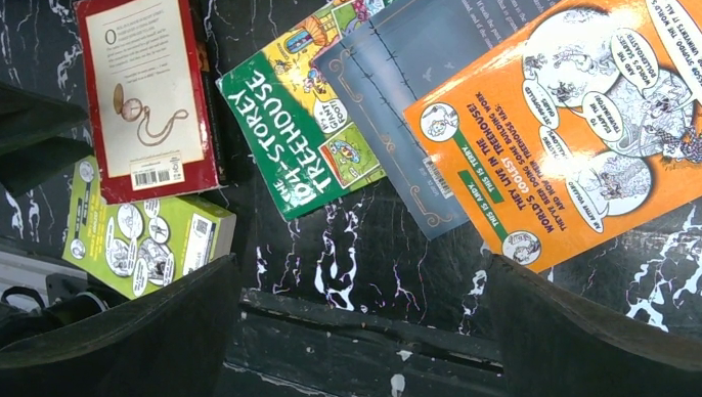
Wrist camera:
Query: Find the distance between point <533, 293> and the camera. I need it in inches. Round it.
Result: About 4 in
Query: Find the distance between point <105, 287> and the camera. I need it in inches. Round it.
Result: About 21 in
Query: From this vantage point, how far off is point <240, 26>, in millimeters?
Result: About 389 mm
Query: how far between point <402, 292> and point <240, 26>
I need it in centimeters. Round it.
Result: About 27 cm
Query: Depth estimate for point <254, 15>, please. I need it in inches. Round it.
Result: About 15 in
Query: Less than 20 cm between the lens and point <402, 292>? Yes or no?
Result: No
